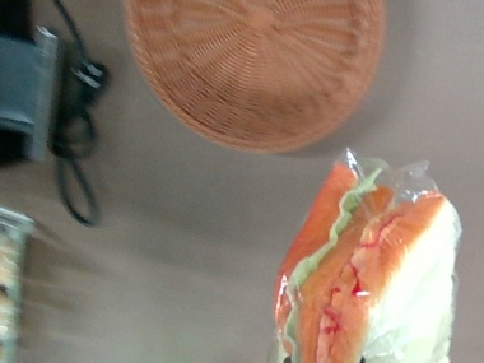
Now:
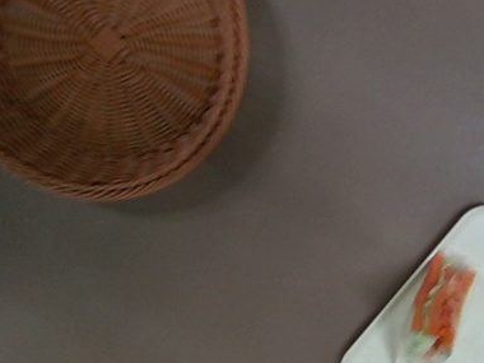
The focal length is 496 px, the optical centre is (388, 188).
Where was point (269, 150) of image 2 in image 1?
[415, 58]
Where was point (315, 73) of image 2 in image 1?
out of view
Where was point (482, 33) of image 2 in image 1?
out of view
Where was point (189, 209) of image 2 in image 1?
[366, 133]
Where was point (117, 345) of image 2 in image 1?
hidden
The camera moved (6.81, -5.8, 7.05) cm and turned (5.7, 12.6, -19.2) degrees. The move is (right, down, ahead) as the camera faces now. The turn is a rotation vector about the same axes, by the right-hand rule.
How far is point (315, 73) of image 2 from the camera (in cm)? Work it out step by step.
Match in image 1: out of view, so can't triangulate
Depth by eye ≈ 50.1 cm
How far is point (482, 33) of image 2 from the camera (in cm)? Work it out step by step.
Match in image 1: out of view, so can't triangulate
Depth by eye ≈ 49.7 cm
